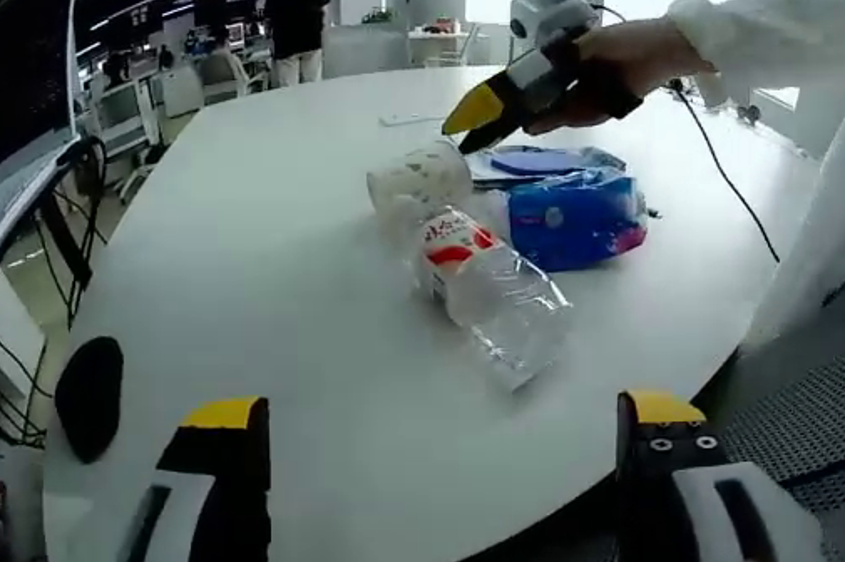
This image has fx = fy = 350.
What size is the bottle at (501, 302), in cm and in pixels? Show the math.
True size ≈ 12.6 cm
Opposite edges: (429, 216), (551, 361)
Size in the image = √((551 - 429)² + (361 - 216)²) = 189 px
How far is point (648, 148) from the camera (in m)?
0.557
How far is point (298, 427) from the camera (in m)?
0.172
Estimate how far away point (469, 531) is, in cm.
12.9
